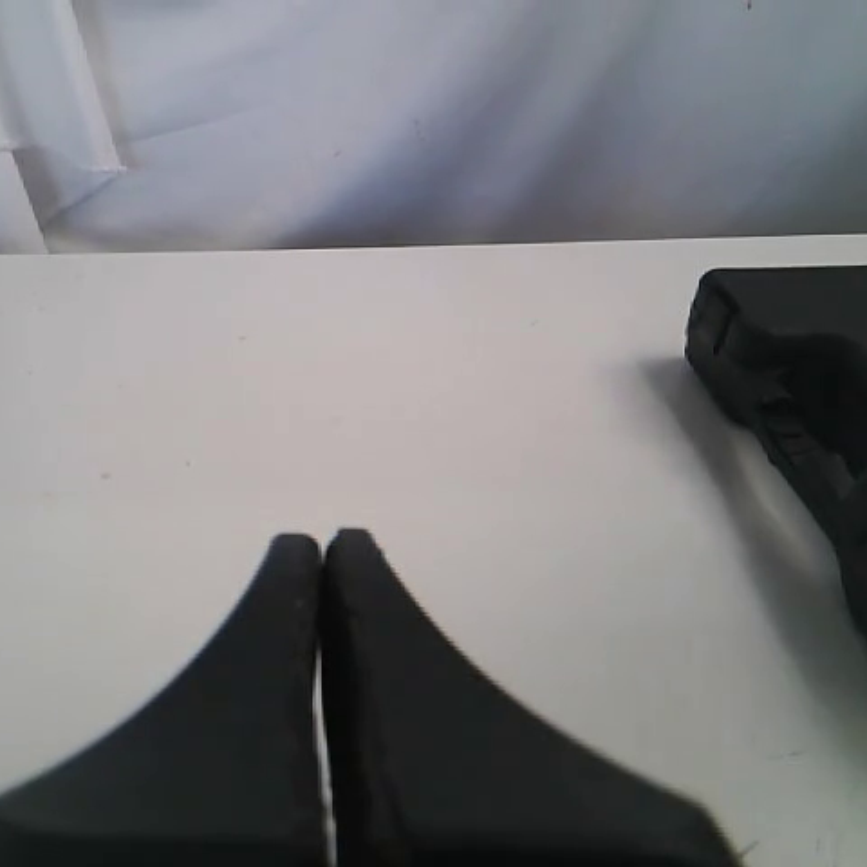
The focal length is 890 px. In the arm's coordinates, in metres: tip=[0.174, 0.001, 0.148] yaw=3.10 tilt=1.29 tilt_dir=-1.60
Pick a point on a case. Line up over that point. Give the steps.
Case: at (808, 369)
Where the gripper would land: below the picture
Gap right in the picture ≈ 0.226 m
Gap up in the picture ≈ 0.275 m
Picture right, in the arm's axes = (cos(yaw), sin(yaw)) = (cos(3.10), sin(3.10)) = (-0.999, 0.042)
Picture up, in the arm's axes = (-sin(yaw), cos(yaw)) = (-0.042, -0.999)
Move = gap right × picture right + gap up × picture up = 0.226 × (-0.999, 0.042) + 0.275 × (-0.042, -0.999) = (-0.237, -0.265) m
New position = tip + move = (0.174, 0.001) + (-0.237, -0.265) = (-0.063, -0.264) m
Length of the move = √((-0.237)² + (-0.265)²) = 0.356 m
Lined up before moving (within 0.02 m)? 0.356 ≥ 0.02, so no
